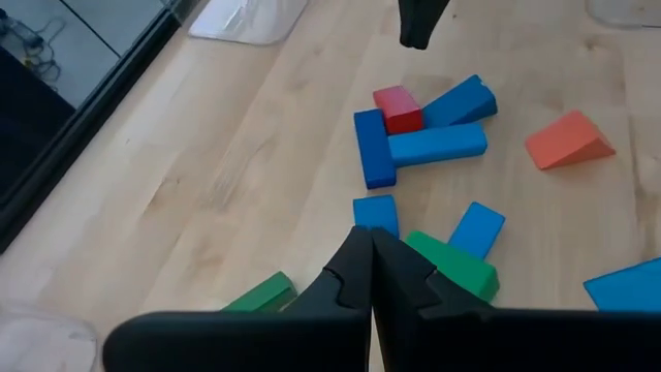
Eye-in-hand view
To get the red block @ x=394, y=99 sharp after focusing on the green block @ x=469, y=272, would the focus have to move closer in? no
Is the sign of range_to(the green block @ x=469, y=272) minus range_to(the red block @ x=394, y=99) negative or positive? negative
